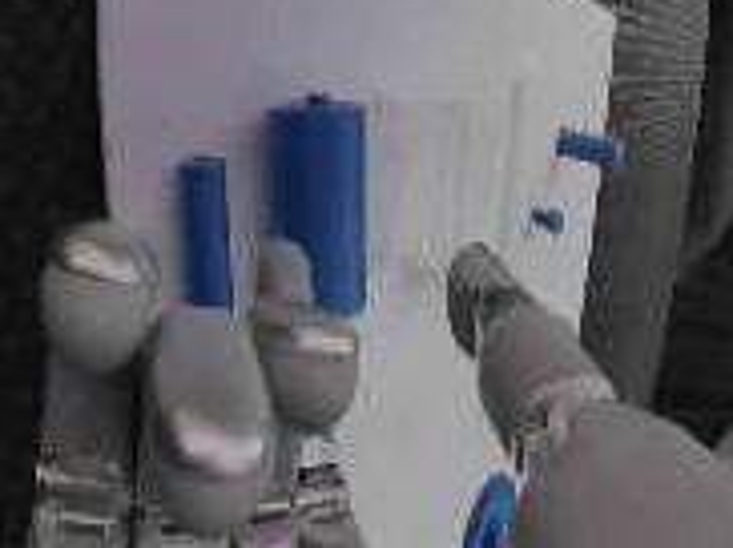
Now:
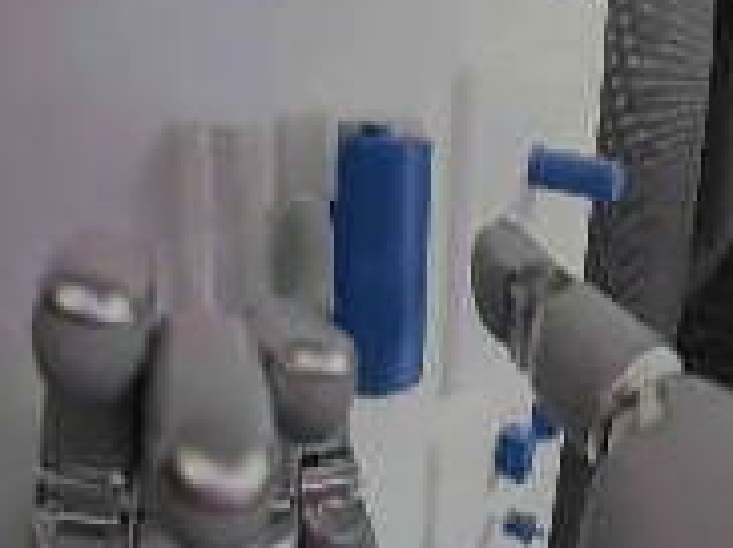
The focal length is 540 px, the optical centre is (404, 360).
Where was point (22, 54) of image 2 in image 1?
[297, 51]
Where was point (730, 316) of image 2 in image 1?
[727, 297]
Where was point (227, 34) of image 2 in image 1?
[394, 51]
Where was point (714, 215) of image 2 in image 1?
[710, 199]
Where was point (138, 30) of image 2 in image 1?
[353, 45]
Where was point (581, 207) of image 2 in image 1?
[591, 177]
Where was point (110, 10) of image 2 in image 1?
[340, 31]
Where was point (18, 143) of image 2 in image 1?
[292, 102]
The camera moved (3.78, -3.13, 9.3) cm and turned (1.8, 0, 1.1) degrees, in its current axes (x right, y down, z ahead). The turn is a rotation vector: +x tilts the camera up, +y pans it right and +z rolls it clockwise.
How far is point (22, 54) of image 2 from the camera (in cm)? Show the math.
Same point in image 1: (297, 51)
Lens distortion: too large to triangulate
Depth ≈ 8.6 cm
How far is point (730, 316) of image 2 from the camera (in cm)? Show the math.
Same point in image 1: (727, 297)
Lens distortion: too large to triangulate
Depth ≈ 186.3 cm
